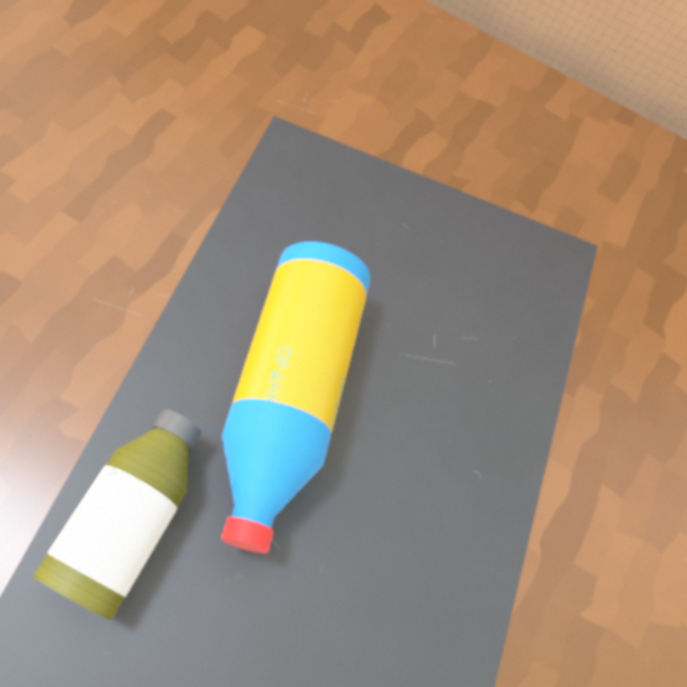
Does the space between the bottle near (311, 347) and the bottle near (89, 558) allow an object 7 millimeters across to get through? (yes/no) Yes
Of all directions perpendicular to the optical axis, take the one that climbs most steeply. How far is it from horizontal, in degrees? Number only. 27
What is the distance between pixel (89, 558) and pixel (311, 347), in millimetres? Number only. 185
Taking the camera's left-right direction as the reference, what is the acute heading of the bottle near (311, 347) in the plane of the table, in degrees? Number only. 77
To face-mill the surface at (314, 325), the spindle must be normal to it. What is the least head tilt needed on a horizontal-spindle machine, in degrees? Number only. 85
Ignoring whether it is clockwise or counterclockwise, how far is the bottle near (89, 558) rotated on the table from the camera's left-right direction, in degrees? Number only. 65
